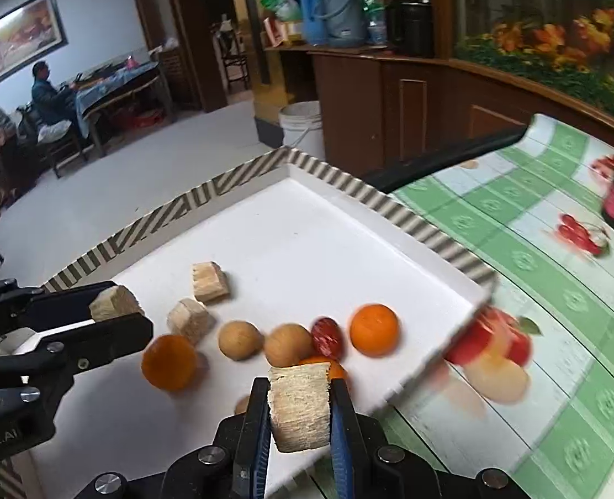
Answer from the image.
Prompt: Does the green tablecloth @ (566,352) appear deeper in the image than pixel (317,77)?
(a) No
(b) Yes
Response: a

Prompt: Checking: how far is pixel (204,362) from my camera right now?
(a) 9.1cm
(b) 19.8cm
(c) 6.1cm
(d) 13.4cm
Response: b

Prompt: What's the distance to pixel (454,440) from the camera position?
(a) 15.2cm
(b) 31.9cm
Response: a

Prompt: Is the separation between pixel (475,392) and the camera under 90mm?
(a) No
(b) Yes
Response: a

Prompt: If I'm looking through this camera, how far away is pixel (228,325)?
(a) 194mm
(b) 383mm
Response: a

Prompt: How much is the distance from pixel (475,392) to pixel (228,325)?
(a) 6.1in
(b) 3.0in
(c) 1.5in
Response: a

